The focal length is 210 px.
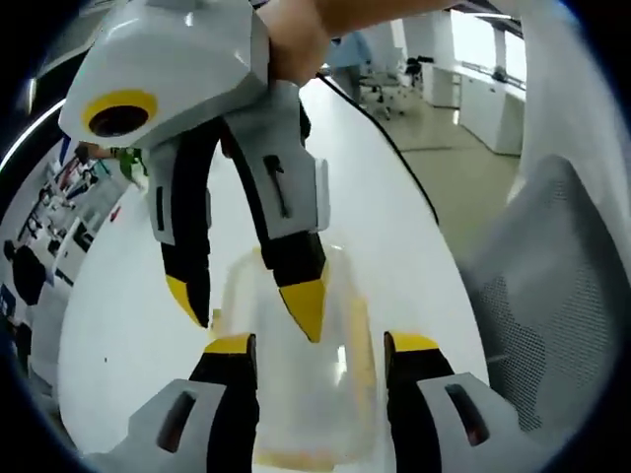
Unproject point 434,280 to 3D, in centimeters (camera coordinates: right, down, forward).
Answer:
(12.6, 4.7, 20.4)

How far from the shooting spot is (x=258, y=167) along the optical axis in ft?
0.26

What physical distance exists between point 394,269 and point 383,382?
12.4cm

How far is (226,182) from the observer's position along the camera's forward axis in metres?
0.42

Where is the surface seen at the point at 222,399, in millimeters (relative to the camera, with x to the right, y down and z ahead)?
(-32, 52, 47)

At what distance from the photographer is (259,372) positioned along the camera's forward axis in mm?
174

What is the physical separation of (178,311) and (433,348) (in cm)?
30.3

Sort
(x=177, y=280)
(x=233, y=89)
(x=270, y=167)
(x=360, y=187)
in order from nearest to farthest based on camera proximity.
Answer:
(x=233, y=89), (x=270, y=167), (x=177, y=280), (x=360, y=187)

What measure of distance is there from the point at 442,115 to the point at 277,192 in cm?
340.5

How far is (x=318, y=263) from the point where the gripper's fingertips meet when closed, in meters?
0.05

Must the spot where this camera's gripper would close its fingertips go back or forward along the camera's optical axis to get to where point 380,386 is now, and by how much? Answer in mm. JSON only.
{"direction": "forward", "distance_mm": 25}

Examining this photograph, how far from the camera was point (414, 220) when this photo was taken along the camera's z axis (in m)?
0.26

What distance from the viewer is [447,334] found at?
0.537ft

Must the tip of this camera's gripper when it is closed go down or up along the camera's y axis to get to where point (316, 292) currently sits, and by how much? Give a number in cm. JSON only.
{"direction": "up", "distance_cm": 2.5}

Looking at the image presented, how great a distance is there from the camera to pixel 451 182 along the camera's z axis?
1463mm

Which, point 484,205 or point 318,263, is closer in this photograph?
point 318,263

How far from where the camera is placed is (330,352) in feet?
0.59

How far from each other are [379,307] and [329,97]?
0.88 metres

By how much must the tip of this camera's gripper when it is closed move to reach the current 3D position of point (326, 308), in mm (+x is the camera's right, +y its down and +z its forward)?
(9, 24, 86)

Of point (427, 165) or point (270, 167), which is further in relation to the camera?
point (427, 165)

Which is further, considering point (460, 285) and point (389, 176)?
point (389, 176)

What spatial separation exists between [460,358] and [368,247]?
0.552 ft

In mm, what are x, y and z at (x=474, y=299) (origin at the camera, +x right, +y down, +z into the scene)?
(185, 74, 193)

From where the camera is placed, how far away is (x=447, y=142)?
1.85 metres

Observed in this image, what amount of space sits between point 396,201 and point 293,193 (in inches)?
9.55

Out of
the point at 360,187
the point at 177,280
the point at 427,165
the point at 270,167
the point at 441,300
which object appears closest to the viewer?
the point at 270,167

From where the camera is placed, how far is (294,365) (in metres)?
0.18
